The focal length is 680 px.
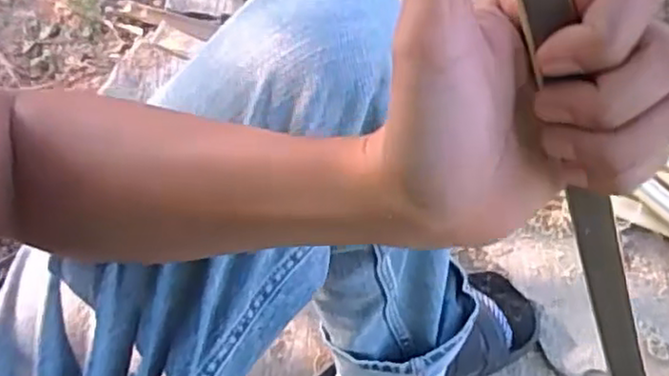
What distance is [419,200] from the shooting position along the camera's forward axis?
0.225 metres

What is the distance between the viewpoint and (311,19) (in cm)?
36.7

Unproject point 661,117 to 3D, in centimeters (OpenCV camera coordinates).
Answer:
(10.5, -2.2, 21.0)

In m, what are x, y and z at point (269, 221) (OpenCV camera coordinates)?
(-0.025, 0.013, 0.278)

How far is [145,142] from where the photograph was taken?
1.043 feet

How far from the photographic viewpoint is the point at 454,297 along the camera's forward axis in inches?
25.39

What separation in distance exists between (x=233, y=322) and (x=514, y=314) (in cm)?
47.1

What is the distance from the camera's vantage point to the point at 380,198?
235 mm

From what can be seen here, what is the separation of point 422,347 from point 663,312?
1.161 feet

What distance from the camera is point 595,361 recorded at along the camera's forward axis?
30.34 inches

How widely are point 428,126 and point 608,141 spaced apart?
5.9 cm

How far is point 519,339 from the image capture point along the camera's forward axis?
0.775 m

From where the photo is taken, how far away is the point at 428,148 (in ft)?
0.692

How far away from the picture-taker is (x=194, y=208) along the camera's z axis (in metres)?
0.294

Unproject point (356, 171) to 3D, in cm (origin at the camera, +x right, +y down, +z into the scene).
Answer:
(0.9, -0.6, 24.4)
